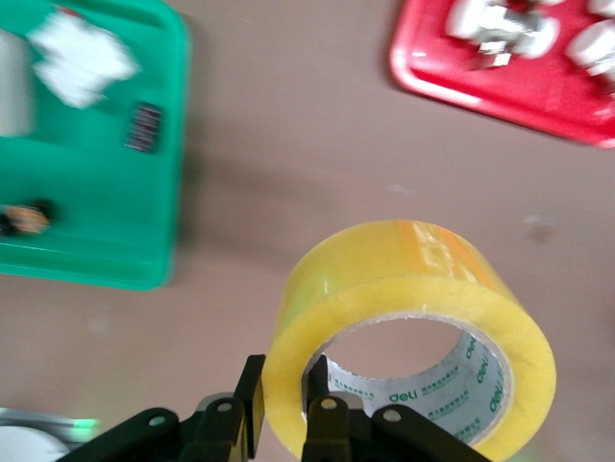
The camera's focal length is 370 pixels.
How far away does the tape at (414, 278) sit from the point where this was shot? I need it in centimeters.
approx. 11.9 centimetres

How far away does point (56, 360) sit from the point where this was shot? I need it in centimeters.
approx. 54.1 centimetres

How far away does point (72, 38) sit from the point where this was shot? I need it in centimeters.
approx. 36.1 centimetres

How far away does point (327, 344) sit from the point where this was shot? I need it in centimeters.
approx. 13.2 centimetres

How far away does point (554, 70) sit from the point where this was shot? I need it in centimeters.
approx. 44.5 centimetres

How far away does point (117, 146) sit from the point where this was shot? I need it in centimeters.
approx. 43.3 centimetres

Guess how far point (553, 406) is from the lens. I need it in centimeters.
approx. 67.4 centimetres

